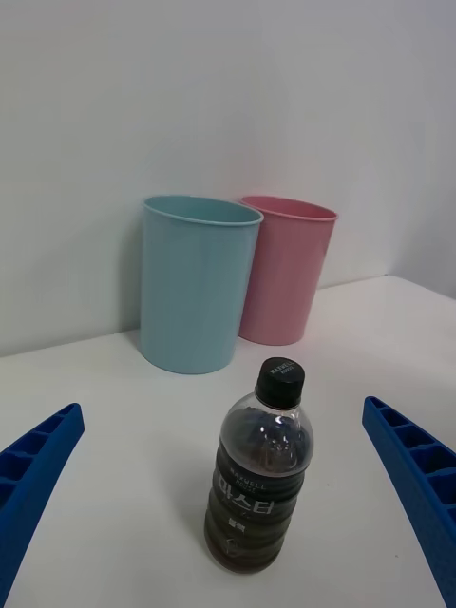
Guess how far the surface at (x=28, y=355) is from the lens. (Unit: centimetres) -> 52.5 centimetres
How much distance separates the camera from the bottle at pixel (x=259, y=470) in centimetres? -> 25.0 centimetres
whether the surface at (x=384, y=519) is farther from the viewer than the surface at (x=91, y=422)
True or false? -> false
Report the depth value at the surface at (x=214, y=560). (Unit: centimetres) -> 30.7 centimetres
In this picture, how far from the camera is the surface at (x=368, y=365) in centimetres? -> 61.8 centimetres
